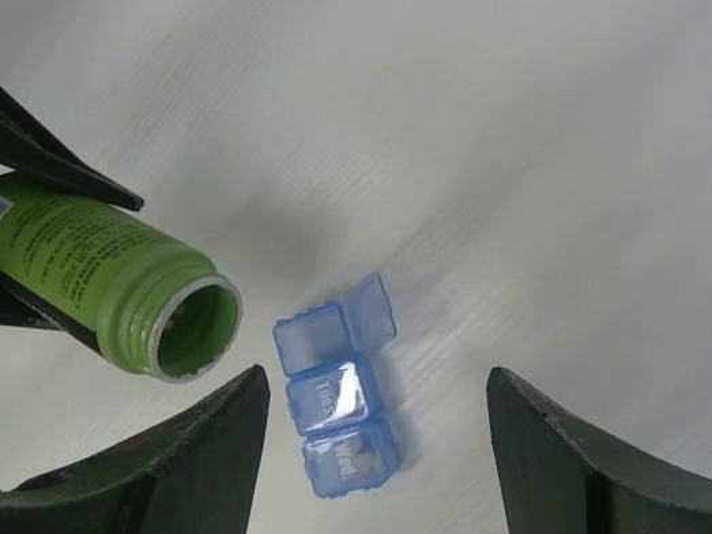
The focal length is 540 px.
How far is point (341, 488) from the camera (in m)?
0.24
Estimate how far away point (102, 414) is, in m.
0.33
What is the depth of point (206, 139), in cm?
30.4
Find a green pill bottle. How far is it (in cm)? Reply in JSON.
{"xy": [142, 297], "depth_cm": 16.8}
